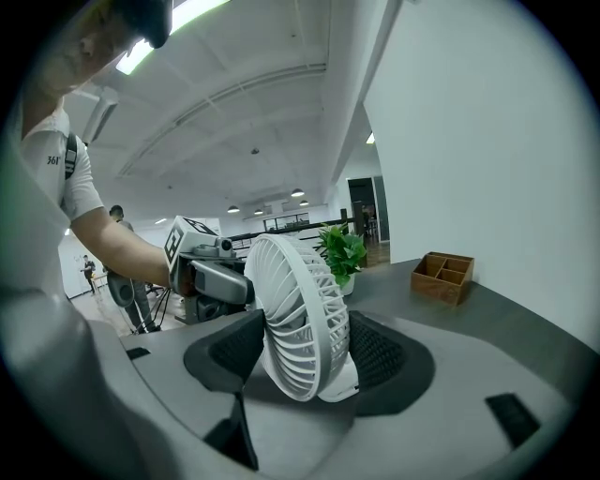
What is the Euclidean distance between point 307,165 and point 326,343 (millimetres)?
about 5544 millimetres
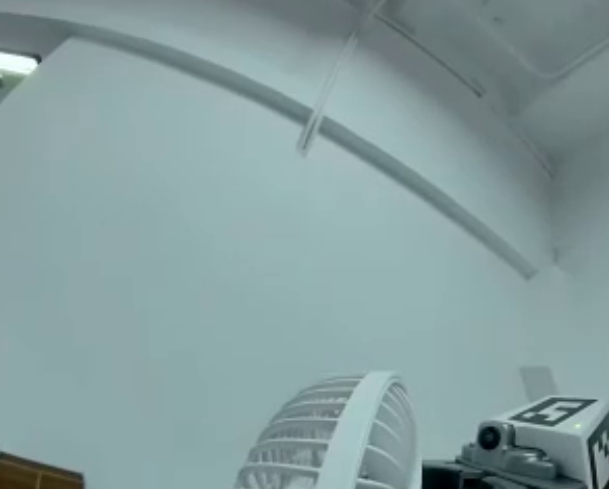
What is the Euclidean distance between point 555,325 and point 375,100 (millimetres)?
about 1282 millimetres
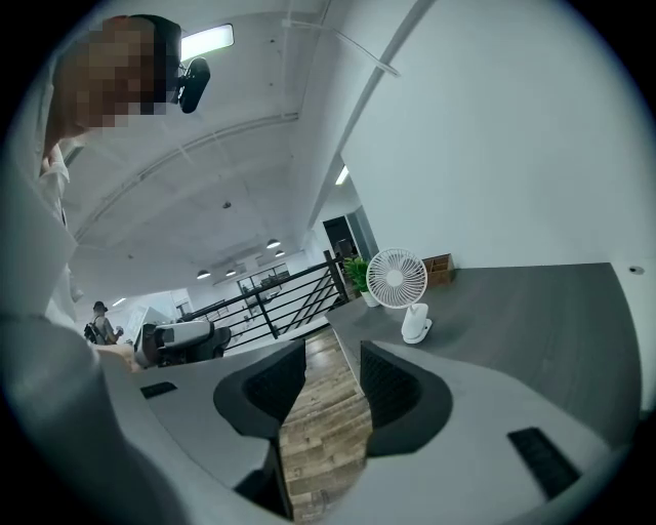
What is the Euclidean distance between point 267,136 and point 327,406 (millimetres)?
about 3840 millimetres
